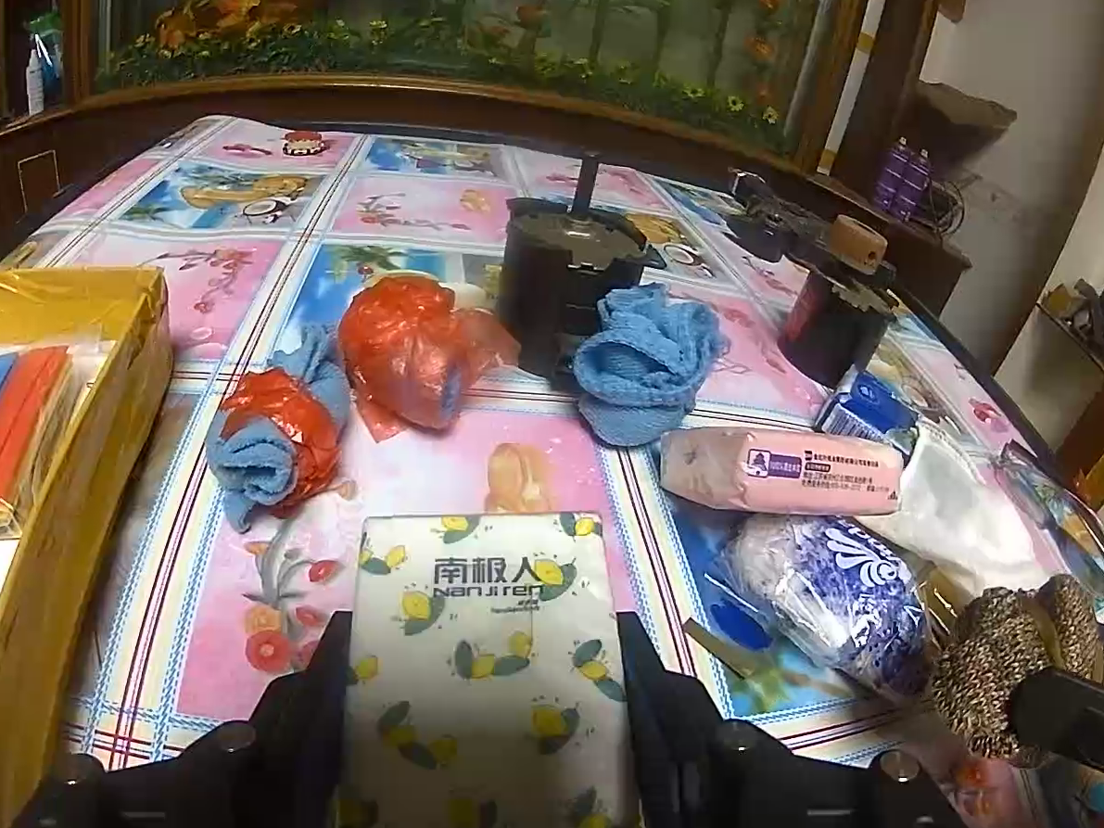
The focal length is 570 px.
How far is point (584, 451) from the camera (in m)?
0.213
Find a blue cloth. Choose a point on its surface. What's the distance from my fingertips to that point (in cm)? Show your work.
Where the fingertips would meet: at (484, 623), depth ~ 13.1 cm
Blue cloth: at (653, 350), depth ~ 18.8 cm
Ahead = object depth - fingertip depth = 18.8 - 13.1 = 5.7 cm
Right of the fingertips ~ 5.8 cm
Down from the fingertips ~ -7.8 cm
Distance = sqrt(ahead**2 + right**2 + down**2) = sqrt(5.7**2 + 5.8**2 + (-7.8)**2) = 11.3 cm
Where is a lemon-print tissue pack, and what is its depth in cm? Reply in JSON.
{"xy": [484, 714], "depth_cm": 9.6}
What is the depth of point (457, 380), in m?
0.197
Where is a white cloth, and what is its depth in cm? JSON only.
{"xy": [952, 516], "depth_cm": 17.8}
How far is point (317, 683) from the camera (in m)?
0.094
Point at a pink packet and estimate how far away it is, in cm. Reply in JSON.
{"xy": [772, 471], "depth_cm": 15.2}
